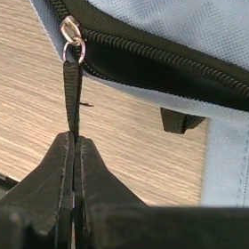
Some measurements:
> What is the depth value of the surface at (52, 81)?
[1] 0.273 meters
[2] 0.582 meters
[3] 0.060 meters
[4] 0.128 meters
1
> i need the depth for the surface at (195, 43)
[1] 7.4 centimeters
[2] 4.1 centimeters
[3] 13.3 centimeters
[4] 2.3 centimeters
3
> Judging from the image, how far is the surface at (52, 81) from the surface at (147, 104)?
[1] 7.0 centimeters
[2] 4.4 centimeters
1
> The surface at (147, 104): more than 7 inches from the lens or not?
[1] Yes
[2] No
1
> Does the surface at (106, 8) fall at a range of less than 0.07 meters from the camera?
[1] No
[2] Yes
1
